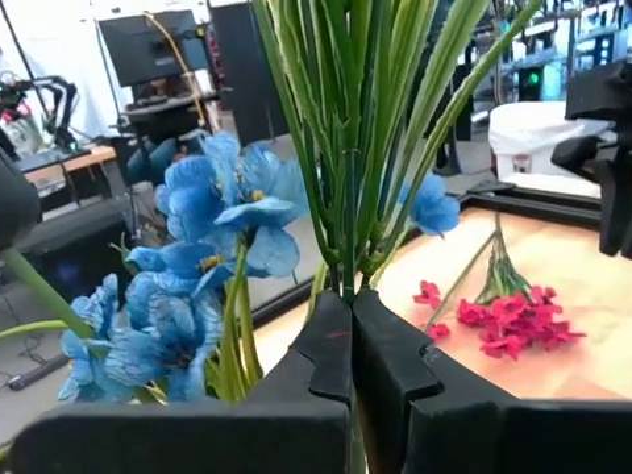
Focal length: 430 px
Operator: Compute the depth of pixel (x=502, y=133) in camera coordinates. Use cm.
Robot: 236.8cm
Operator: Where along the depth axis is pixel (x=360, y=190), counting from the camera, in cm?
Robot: 10.8cm
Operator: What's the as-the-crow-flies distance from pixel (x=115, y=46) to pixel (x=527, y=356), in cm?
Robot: 356.5cm
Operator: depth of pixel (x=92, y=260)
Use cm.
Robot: 247.1cm
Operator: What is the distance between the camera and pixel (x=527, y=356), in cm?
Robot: 41.6cm
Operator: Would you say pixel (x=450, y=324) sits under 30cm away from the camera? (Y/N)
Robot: N
